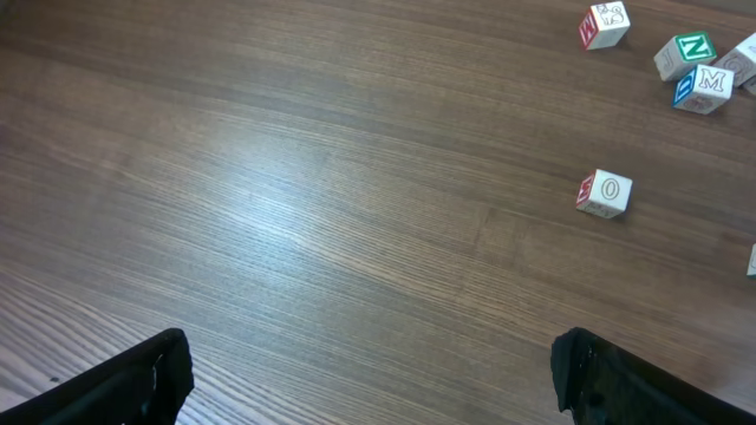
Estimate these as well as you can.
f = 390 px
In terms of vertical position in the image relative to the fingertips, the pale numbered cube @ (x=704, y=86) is further up.
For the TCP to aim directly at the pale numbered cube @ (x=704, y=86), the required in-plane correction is 11.9 inches to the right and 0.9 inches up.
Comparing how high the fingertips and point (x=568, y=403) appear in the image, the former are higher.
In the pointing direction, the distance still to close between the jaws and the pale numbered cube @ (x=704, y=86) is 11.8 inches.
